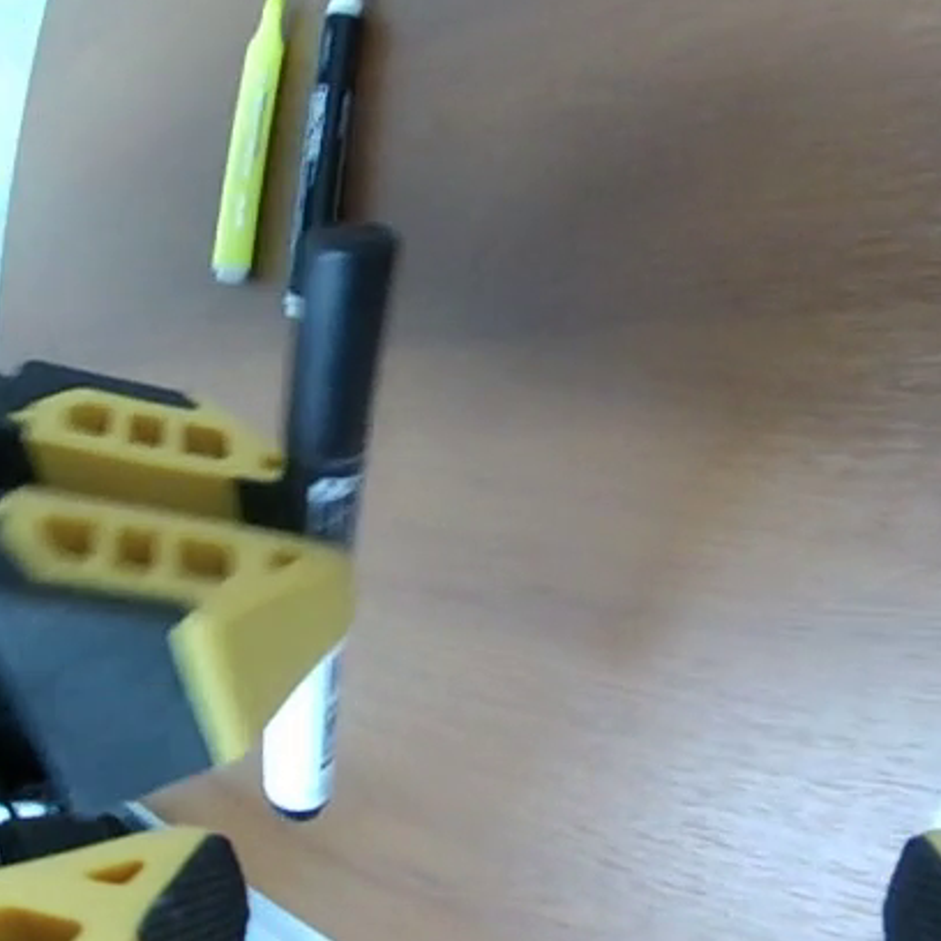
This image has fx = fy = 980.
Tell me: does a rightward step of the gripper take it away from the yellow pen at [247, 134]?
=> Yes
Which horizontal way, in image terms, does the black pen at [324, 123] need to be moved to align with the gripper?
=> Right
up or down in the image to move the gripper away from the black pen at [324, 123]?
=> Down
